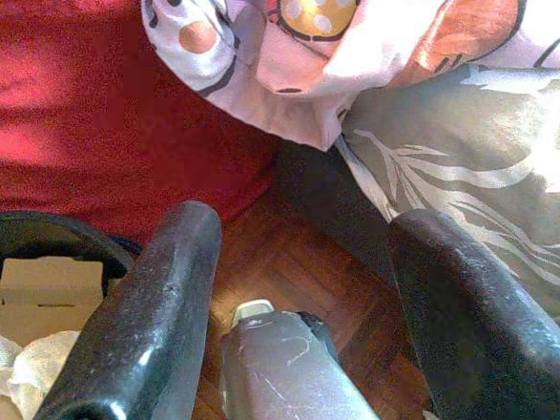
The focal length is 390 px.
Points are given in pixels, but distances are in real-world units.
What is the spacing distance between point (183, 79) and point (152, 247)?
27.7 cm

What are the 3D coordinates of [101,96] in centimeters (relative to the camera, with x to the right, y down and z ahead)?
(-15.8, -10.0, 33.8)

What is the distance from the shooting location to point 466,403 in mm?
69

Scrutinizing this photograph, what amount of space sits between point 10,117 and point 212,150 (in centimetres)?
23.2

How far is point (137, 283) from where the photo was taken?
0.065 m

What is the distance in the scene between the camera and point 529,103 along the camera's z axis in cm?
29.3

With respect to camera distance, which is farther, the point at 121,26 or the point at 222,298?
the point at 222,298

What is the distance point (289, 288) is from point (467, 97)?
0.431 m

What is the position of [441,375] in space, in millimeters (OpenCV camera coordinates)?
(32, 33, 78)

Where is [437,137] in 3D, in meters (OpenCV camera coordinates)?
(0.135, -0.062, 0.331)

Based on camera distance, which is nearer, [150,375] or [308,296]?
[150,375]

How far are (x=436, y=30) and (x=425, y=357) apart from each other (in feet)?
0.775

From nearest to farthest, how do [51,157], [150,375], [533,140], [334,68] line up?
[150,375] < [334,68] < [533,140] < [51,157]

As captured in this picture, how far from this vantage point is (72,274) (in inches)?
17.14

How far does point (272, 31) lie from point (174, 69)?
0.085 metres

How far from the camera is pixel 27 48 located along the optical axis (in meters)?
0.266

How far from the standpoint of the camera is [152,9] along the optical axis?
288mm

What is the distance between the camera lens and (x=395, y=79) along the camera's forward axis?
268mm

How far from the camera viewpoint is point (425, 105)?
1.052ft

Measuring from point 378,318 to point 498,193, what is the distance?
37.1 cm

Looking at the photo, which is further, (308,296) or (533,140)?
(308,296)

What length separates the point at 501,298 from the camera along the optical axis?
0.063 m

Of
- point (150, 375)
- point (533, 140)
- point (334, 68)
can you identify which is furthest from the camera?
point (533, 140)
